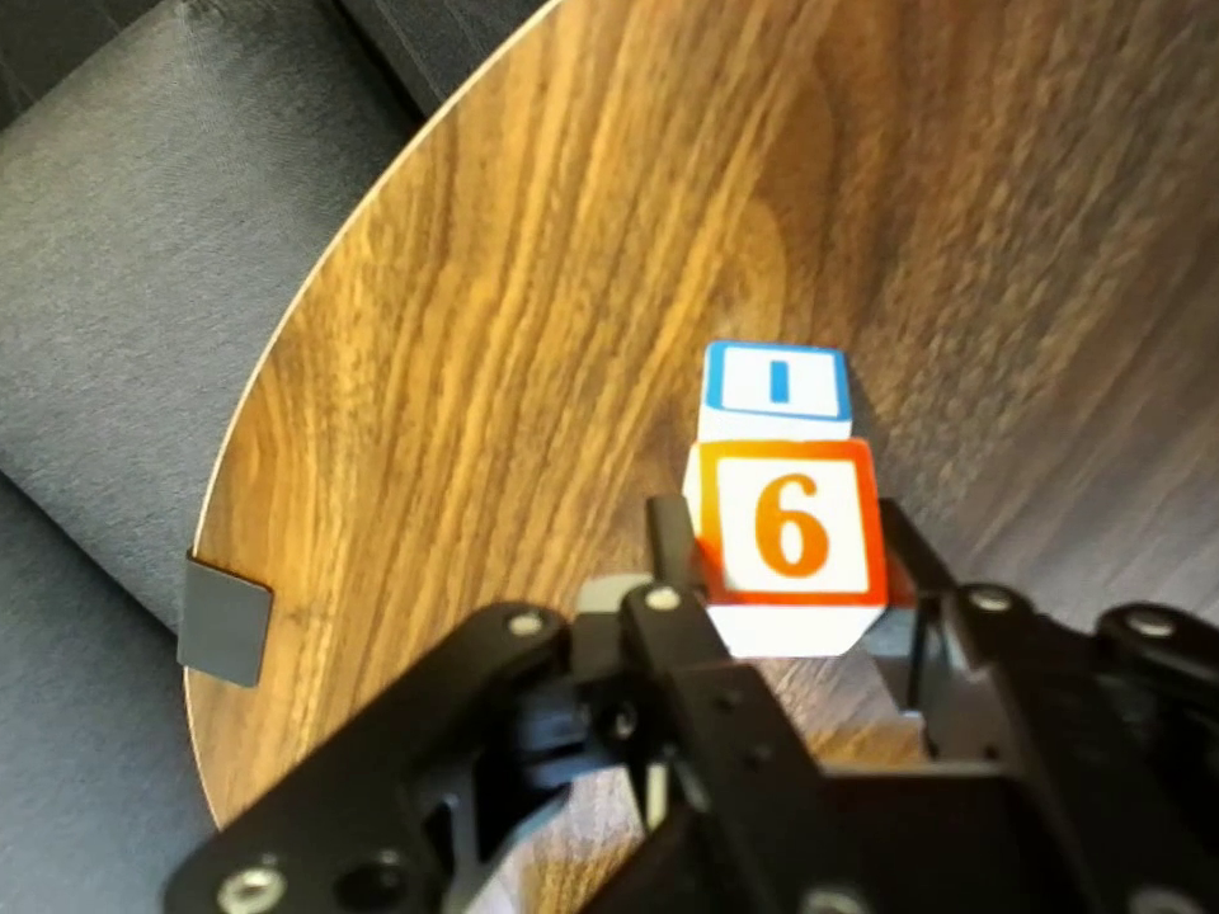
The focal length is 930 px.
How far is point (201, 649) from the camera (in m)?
0.299
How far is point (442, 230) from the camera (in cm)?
20.2
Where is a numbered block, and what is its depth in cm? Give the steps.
Position in the image: (771, 385)
Endpoints: (702, 390), (848, 390)
Apparent span = 848 - 702 = 146 px
Real span ≈ 2.7 cm
Distance = focal length · real span / apparent span = 930 · 2.7 / 146 = 17.2 cm
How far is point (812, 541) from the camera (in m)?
0.150
